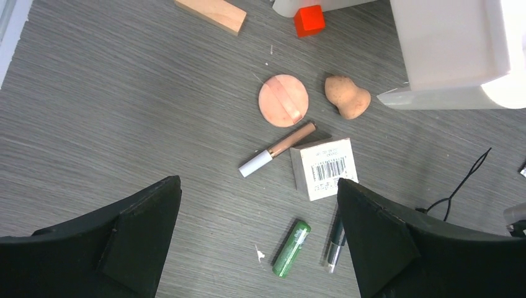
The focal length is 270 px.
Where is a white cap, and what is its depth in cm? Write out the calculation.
Pixel: (260, 161)
Opposite edges: (241, 173), (269, 154)
Span in pixels = √((269 - 241)² + (173 - 154)²) = 34 px
Physical span ≈ 3.9 cm
Depth = focal length × physical span / span in pixels = 270 × 3.9 / 34 = 31.0 cm
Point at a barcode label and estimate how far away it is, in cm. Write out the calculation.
Pixel: (329, 169)
Opposite edges: (313, 173), (345, 164)
Span in pixels = √((345 - 313)² + (173 - 164)²) = 33 px
Physical span ≈ 3.6 cm
Depth = focal length × physical span / span in pixels = 270 × 3.6 / 33 = 29.5 cm
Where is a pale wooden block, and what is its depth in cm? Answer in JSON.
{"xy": [218, 12], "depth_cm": 28.5}
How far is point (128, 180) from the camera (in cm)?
29.7
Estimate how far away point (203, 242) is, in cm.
31.5
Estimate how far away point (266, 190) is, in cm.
32.3
